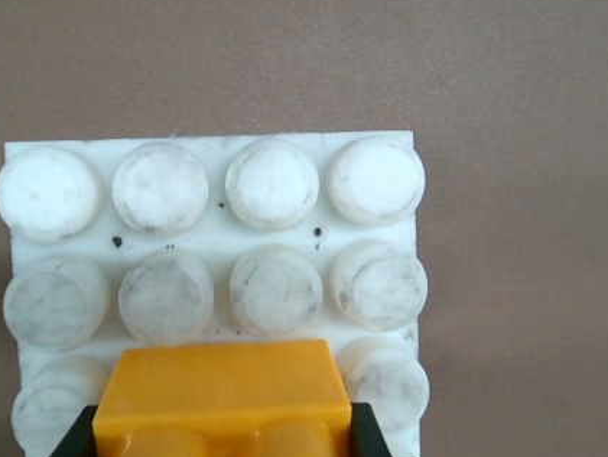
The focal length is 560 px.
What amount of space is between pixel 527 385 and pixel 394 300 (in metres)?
0.076

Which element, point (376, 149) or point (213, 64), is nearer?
point (376, 149)

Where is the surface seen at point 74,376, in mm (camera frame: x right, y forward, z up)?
(-63, 150, -41)

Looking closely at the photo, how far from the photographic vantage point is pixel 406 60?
0.607ft

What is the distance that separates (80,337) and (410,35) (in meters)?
0.138

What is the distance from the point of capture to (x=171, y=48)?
0.173 m

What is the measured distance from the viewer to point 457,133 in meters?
0.190

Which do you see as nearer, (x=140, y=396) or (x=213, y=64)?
(x=140, y=396)

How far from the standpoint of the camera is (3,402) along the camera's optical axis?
0.173 meters

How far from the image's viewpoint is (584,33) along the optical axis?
7.66 inches

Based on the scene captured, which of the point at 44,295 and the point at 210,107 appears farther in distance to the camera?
the point at 210,107

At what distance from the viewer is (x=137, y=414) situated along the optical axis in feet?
0.427

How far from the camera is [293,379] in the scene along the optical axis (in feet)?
0.478

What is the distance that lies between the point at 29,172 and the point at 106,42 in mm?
53

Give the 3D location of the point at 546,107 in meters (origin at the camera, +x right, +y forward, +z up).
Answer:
(0.082, 0.194, 0.041)

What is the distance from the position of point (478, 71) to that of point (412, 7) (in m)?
0.031

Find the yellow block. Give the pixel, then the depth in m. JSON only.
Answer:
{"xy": [220, 405], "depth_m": 0.134}

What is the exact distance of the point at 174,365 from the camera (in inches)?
5.95
